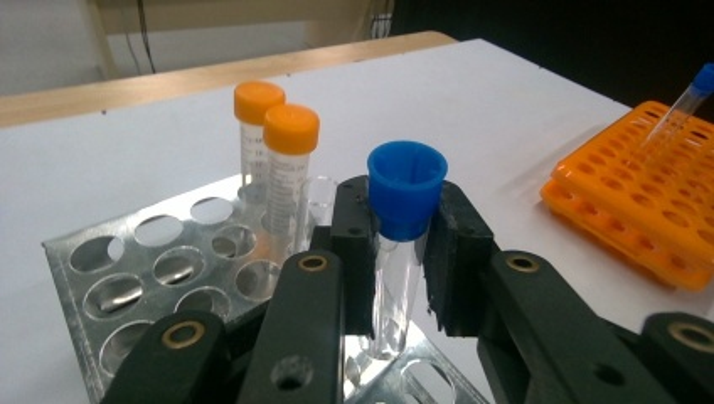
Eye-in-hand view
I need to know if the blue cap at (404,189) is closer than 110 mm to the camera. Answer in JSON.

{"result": true}

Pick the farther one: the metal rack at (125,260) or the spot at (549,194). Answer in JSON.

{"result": "spot at (549,194)"}

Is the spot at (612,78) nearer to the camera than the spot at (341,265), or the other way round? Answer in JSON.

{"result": "spot at (341,265)"}

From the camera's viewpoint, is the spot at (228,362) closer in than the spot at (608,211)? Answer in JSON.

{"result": true}

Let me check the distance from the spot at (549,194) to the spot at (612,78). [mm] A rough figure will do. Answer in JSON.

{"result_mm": 974}

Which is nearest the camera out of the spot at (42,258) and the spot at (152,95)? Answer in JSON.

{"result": "spot at (42,258)"}

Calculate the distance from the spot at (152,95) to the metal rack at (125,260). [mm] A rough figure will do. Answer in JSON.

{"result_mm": 334}

